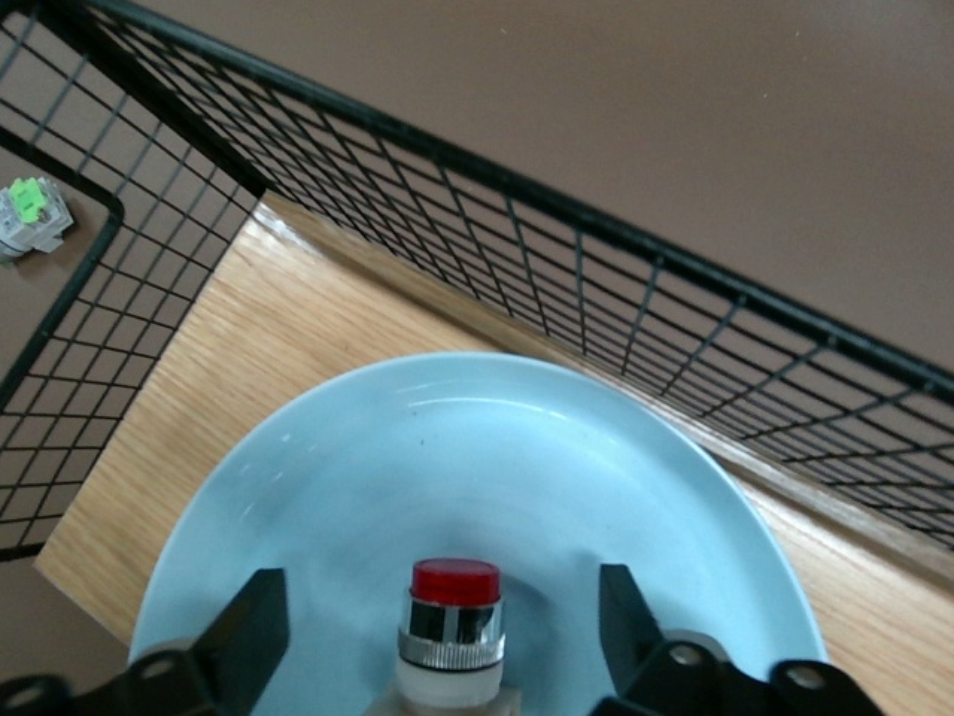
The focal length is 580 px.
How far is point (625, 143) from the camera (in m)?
0.352
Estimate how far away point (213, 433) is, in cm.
19.2
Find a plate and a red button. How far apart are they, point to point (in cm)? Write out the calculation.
Plate: at (509, 461), depth: about 17.1 cm
Red button: at (452, 582), depth: about 14.2 cm
Gap in the image plane: about 2.9 cm
Depth gap = 17.1 - 14.2 = 2.9 cm
Distance = sqrt(gap in the image plane^2 + depth gap^2) = sqrt(2.9^2 + 2.9^2) = 4.1 cm
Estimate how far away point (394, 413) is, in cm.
17.4
